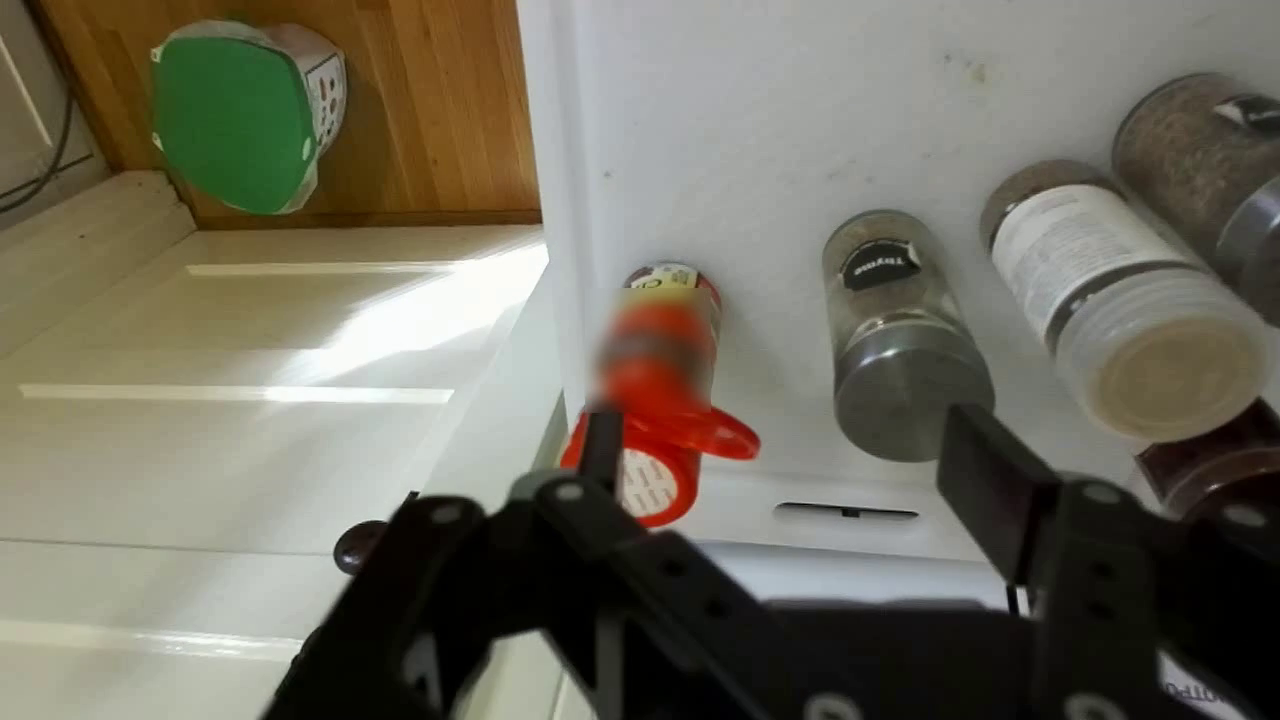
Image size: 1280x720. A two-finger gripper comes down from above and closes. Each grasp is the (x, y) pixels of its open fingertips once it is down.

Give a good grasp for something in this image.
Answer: [[795, 363], [1012, 323]]

